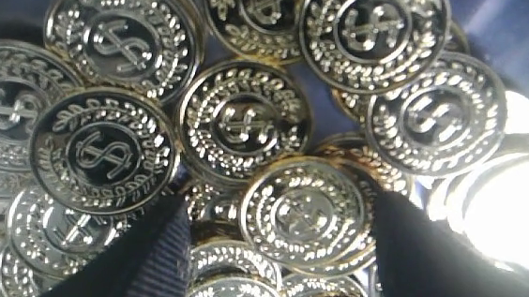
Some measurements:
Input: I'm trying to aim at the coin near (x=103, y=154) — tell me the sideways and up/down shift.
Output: 45 mm to the left / 20 mm up
